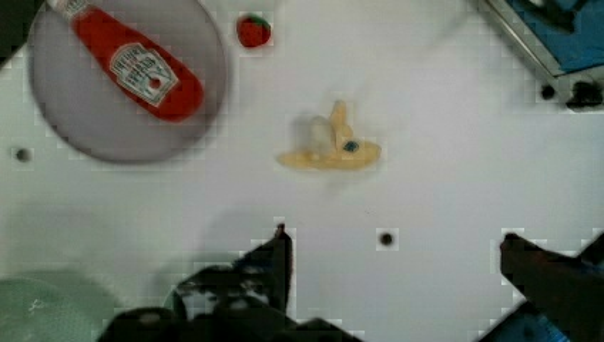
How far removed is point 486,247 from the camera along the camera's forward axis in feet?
1.849

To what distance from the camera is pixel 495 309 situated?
1.821 feet

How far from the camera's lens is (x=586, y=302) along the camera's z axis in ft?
0.396

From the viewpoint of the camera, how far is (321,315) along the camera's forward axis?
558 millimetres

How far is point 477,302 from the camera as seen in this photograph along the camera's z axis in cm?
55.9

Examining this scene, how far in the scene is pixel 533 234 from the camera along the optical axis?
1.856ft

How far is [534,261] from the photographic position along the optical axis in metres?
0.148

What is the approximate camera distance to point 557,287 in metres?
0.134
